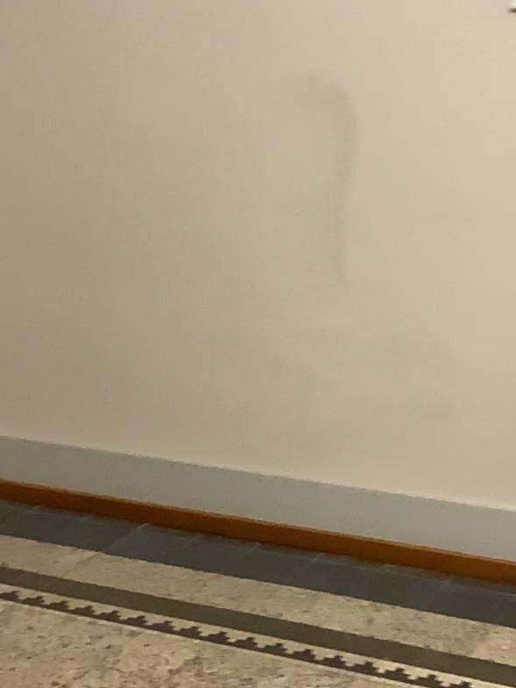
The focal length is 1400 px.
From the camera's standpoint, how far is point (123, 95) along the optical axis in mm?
4131

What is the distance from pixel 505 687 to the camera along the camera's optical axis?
322 cm

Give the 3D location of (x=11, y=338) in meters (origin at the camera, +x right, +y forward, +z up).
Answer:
(-0.79, 4.53, 0.02)

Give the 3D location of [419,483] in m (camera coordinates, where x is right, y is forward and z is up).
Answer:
(0.46, 3.94, -0.39)

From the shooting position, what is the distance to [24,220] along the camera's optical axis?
4.41 m

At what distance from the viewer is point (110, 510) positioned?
4.39 meters

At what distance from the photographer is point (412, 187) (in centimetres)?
377

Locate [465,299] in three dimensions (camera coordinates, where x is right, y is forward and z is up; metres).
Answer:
(0.56, 3.76, 0.12)

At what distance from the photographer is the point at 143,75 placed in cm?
409

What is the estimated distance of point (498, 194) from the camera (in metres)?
3.66

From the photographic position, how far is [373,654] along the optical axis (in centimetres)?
342

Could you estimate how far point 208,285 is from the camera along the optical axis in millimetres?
4136
